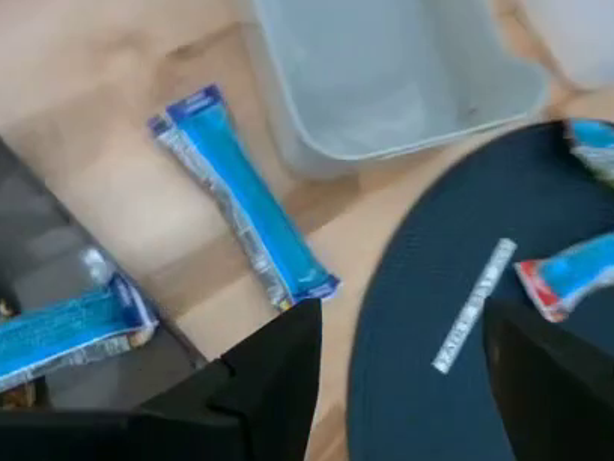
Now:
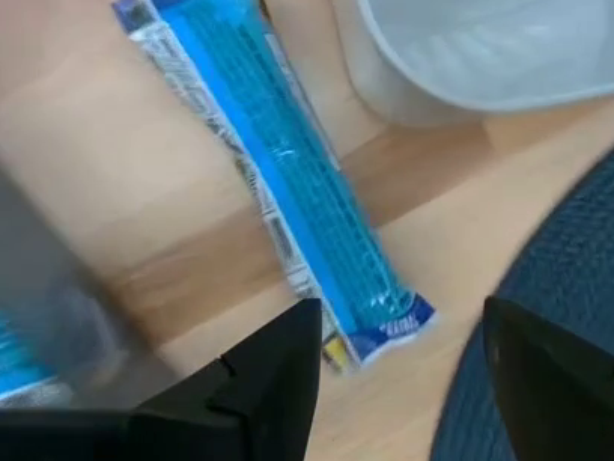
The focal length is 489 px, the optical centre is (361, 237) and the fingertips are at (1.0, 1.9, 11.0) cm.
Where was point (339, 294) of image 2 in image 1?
[287, 271]
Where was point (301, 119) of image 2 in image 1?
[258, 178]
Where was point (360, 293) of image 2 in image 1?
[298, 271]
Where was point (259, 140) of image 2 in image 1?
[236, 190]
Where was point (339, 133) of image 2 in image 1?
[276, 186]
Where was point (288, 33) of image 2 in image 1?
[244, 134]
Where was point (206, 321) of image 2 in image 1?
[203, 302]
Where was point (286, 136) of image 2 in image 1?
[250, 187]
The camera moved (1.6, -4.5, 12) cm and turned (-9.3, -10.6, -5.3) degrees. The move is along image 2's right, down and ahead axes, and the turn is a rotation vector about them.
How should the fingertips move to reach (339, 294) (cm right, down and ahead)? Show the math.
Match in image 1: (287, 271)
Lens distortion: small
With the camera's turn undone = (287, 271) rotated by (9.3, 10.6, 5.3) degrees = (379, 189)
Shift in y = 189 − 294 = -105 px
Pixels from centre = 189 − 237 = -48 px
Depth = (focal length × move down − pixels from centre × move ahead) ÷ shift = (489 × (-4.5) − (-48) × 12) ÷ (-105) = (-2200.5 − (-576)) ÷ (-105) = -1624.5 ÷ (-105) = 15.5 cm
Right of the camera = (x − centre x) × depth ÷ focal length = (339 − 361) × 15.5 ÷ 489 = -0.7 cm
Down from the camera = (y − centre y) × depth ÷ focal length = (294 − 237) × 15.5 ÷ 489 = 1.8 cm
From the fingertips = (right, down, depth) − fingertips = (-0.7, 1.8, 15.5) − (1.0, 1.9, 11.0) = (-1.7, -0.1, 4.5) cm
Between the fingers? no
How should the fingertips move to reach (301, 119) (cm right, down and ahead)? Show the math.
Match in image 1: (258, 178)
Lens distortion: small
With the camera's turn undone = (258, 178) rotated by (9.3, 10.6, 5.3) degrees = (358, 92)
Shift in x = 358 − 301 = 57 px
Pixels from centre = 358 − 361 = -3 px
Depth = (focal length × move right − pixels from centre × move ahead) ÷ shift = (489 × 1.6 − (-3) × 12) ÷ 57 = (782.4 − (-36)) ÷ 57 = 818.4 ÷ 57 = 14.4 cm
Right of the camera = (x − centre x) × depth ÷ focal length = (301 − 361) × 14.4 ÷ 489 = -1.8 cm
Down from the camera = (y − centre y) × depth ÷ focal length = (119 − 237) × 14.4 ÷ 489 = -3.5 cm
From the fingertips = (right, down, depth) − fingertips = (-1.8, -3.5, 14.4) − (1.0, 1.9, 11.0) = (-2.8, -5.4, 3.4) cm
Between the fingers? no
